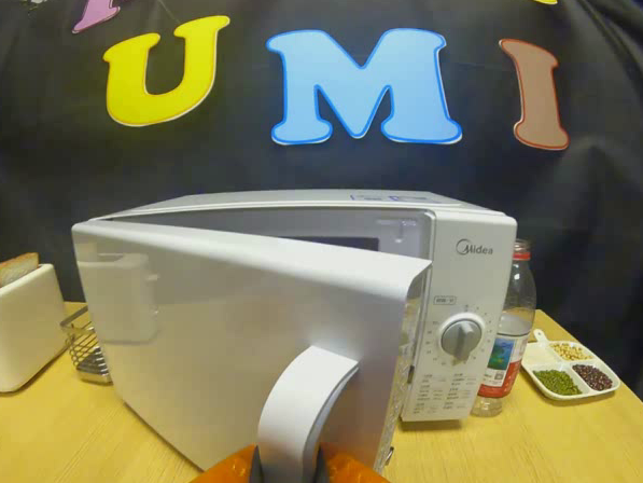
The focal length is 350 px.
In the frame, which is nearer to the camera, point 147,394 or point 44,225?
point 147,394

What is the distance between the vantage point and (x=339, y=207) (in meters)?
0.283

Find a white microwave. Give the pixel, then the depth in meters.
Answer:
(450, 263), 0.265 meters

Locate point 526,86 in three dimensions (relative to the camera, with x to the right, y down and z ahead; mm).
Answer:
(413, -385, 558)

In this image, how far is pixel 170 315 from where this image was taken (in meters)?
0.185

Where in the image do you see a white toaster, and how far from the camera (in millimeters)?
[3,326], 324 millimeters

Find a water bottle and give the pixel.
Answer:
[509, 333]

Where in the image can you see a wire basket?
[87,347]

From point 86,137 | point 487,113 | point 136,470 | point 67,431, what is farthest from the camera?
point 86,137

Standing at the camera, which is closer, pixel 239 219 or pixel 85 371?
pixel 239 219

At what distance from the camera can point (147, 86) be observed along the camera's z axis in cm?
64.5

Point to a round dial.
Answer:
[460, 335]

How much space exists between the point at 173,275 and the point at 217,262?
0.040m

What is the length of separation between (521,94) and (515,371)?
0.593m

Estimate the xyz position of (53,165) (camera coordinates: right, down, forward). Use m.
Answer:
(-0.633, -0.257, 0.665)

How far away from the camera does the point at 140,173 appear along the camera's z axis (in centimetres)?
67.8

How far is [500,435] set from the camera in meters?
0.298

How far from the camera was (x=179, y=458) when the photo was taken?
0.256 metres

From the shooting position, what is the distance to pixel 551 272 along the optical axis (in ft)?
2.029

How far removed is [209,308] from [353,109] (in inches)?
22.28

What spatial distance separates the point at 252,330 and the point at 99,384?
39.6 centimetres

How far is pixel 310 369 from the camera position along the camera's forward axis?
11.5 cm
